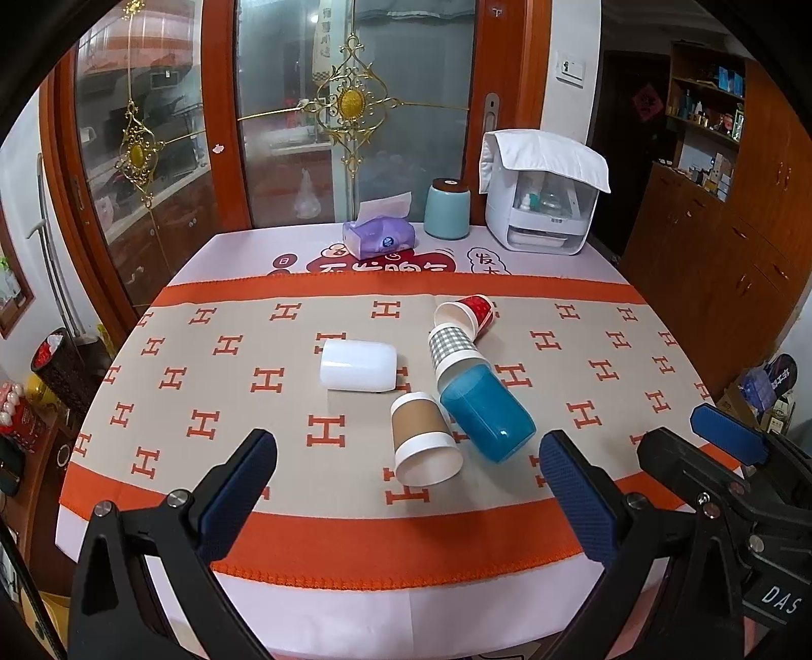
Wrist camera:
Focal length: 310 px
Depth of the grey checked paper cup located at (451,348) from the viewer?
37.7 centimetres

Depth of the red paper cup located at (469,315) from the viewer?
42.2 centimetres

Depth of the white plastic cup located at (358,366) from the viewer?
37.0 centimetres

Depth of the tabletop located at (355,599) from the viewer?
22.0 centimetres

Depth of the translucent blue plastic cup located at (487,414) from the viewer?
32.5 centimetres

